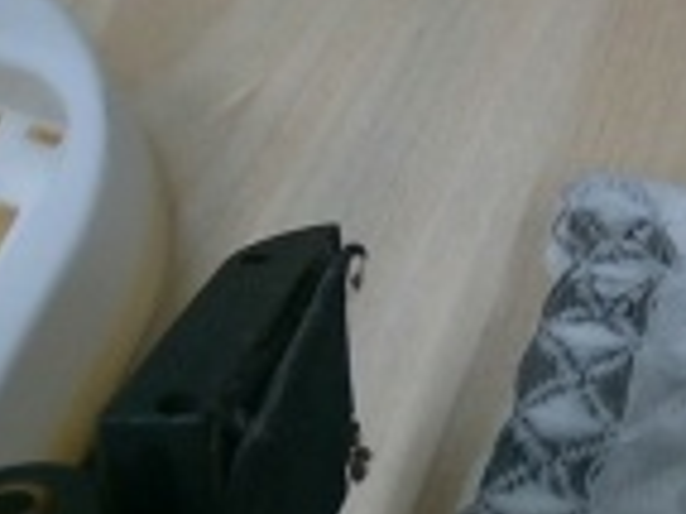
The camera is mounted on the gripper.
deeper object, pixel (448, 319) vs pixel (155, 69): pixel (155, 69)
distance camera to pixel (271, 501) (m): 0.077
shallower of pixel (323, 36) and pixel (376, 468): pixel (376, 468)
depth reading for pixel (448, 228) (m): 0.139
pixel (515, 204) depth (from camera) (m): 0.139
